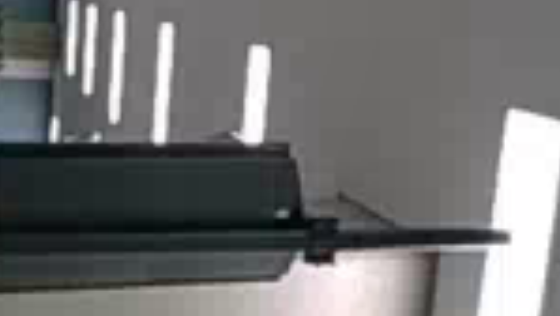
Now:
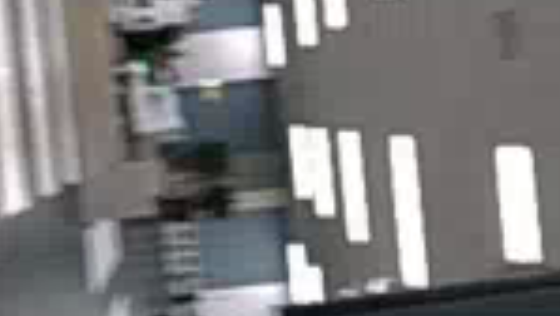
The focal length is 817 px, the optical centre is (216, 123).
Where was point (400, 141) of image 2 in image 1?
[166, 28]
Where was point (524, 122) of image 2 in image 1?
[275, 25]
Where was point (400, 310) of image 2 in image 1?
[103, 158]
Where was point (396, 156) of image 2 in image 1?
[162, 43]
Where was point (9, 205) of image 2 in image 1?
out of view
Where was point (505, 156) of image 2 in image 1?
[255, 56]
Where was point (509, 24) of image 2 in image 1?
out of view
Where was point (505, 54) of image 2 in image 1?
out of view
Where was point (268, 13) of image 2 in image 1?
out of view
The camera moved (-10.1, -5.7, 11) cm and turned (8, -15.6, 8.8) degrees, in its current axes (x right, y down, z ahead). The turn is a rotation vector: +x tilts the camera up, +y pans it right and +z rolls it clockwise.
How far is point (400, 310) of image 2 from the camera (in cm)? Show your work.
Match in image 1: (103, 158)
Lens distortion: small
Without the rotation = (103, 158) rotated by (-8, 15.6, -8.8) degrees = (342, 274)
Parallax in x = 342 - 400 = -58 px
Pixels from centre = 342 - 216 = 126 px
Depth = (focal length * move right - pixels from centre * move ahead) / parallax = (817 * (-10.1) - 126 * 11) / (-58) = (-8251.7 - 1386) / (-58) = -9637.7 / (-58) = 166.2 cm
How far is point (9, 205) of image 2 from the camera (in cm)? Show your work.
Match in image 1: out of view, so can't triangulate
Depth by eye ~ 407.8 cm
